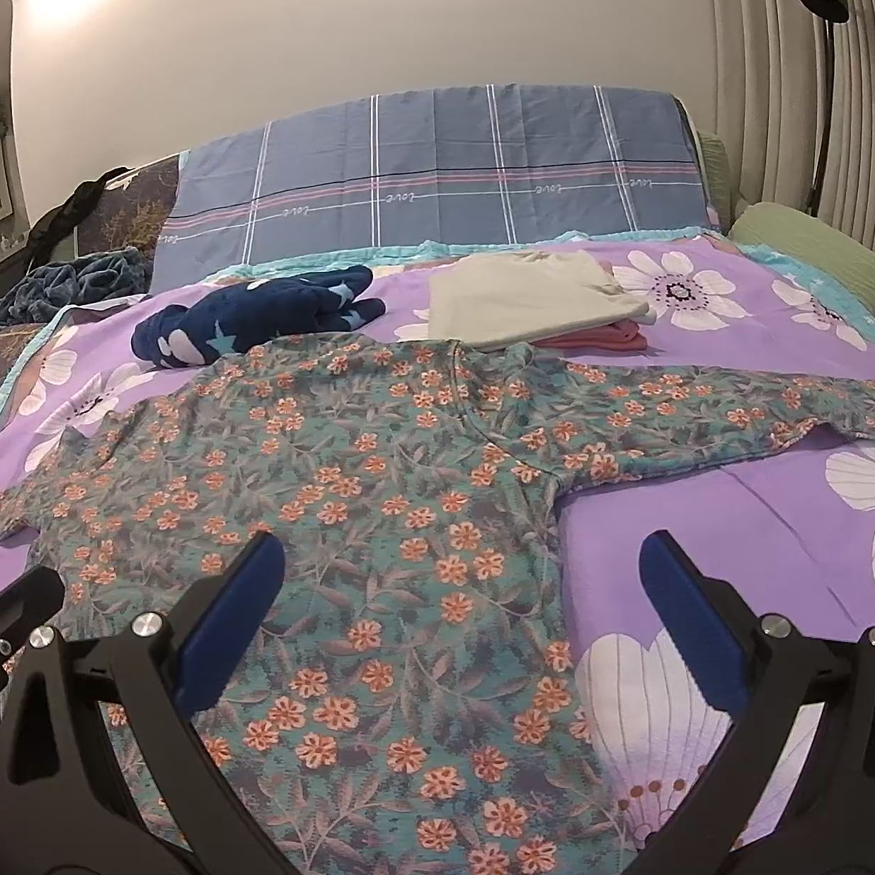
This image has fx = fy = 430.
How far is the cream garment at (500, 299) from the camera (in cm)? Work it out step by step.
Physical size ~ 21.0 cm
Edge pixels: (430, 305), (623, 290)
Size in pixels = sqrt((623 - 430)**2 + (305 - 290)**2) = 194 px
Distance = focal length * physical size / size in pixels = 430 * 21.0 / 194 = 46.5 cm
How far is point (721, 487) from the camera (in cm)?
24.6
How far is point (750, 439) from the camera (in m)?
0.263
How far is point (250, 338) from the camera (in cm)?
46.6
